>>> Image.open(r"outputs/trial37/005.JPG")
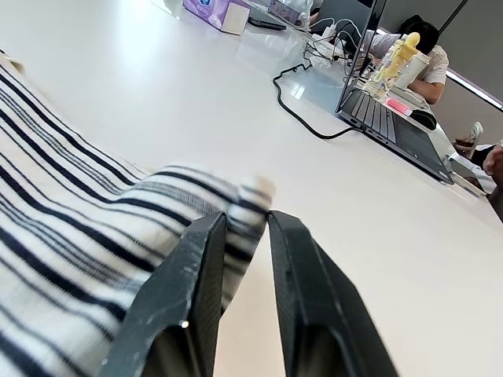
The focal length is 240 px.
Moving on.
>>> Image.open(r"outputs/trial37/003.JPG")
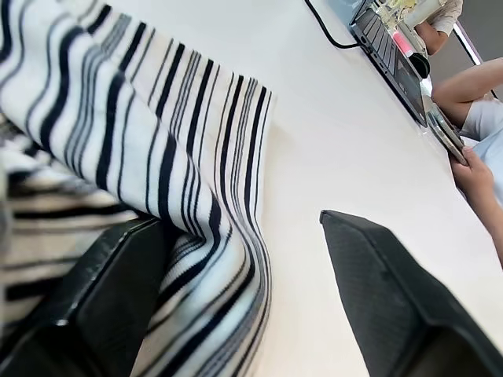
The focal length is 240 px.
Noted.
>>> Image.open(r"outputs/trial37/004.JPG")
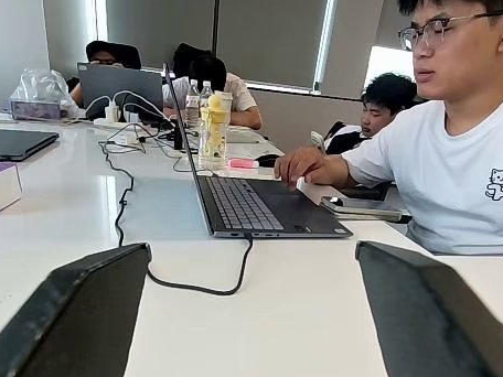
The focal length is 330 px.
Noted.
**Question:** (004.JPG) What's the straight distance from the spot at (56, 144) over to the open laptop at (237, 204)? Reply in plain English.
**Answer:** Approximately 645 mm.

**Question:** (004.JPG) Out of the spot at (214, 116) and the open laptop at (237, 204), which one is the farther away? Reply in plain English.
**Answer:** It would be the spot at (214, 116).

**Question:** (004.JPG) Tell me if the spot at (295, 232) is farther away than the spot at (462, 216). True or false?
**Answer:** false

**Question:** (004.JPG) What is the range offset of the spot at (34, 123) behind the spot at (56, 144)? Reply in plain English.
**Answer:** It's 292 mm farther away.

